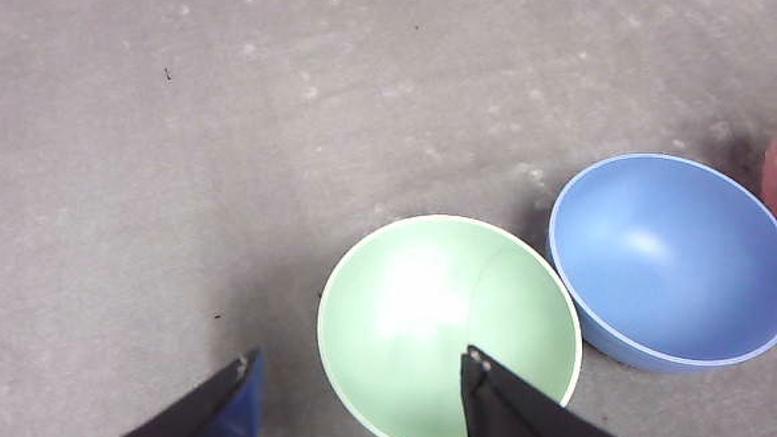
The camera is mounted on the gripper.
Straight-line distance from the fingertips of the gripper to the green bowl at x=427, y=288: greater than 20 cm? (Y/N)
Y
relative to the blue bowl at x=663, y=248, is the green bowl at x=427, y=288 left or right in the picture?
left
